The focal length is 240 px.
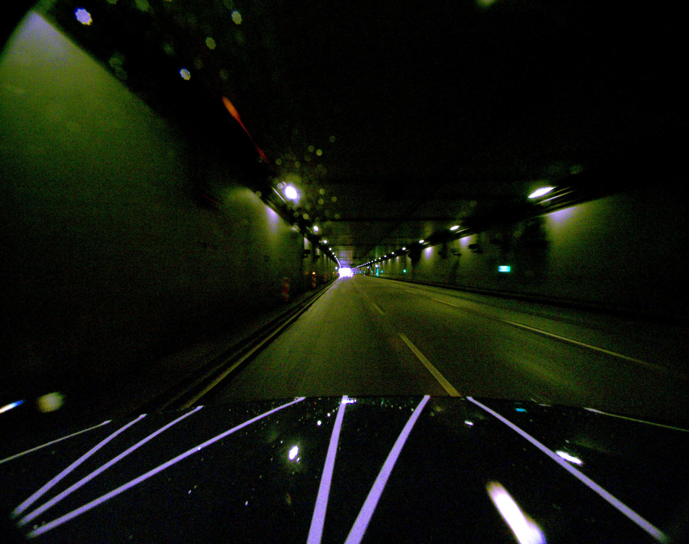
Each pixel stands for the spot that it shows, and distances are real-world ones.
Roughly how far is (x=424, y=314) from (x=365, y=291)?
10.1 metres

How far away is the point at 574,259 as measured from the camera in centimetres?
990

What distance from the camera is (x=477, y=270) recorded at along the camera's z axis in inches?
683

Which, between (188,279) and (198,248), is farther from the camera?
(198,248)

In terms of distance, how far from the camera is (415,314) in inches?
349

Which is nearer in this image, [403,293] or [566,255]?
[566,255]

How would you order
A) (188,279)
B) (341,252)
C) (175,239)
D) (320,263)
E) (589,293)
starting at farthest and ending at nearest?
1. (341,252)
2. (320,263)
3. (589,293)
4. (188,279)
5. (175,239)

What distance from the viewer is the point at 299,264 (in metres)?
16.3

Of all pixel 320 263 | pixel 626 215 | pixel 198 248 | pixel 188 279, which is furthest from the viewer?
pixel 320 263

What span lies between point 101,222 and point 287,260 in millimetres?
9775

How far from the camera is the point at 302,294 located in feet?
55.0

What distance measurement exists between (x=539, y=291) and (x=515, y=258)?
236 cm

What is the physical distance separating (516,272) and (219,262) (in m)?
14.5

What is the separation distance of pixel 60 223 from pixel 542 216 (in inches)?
608

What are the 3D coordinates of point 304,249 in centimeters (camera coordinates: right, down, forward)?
(-304, -182, 1773)

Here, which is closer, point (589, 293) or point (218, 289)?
point (218, 289)

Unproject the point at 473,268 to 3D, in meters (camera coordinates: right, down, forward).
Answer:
(9.43, -0.45, 17.85)

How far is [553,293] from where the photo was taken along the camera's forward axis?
10884 millimetres

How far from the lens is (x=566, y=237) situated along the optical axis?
10269 millimetres

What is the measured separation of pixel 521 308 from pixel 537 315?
1402 mm

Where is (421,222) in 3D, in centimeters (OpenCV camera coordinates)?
(546, -376, 1755)

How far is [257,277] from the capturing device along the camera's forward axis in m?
8.57

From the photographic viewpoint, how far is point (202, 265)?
211 inches
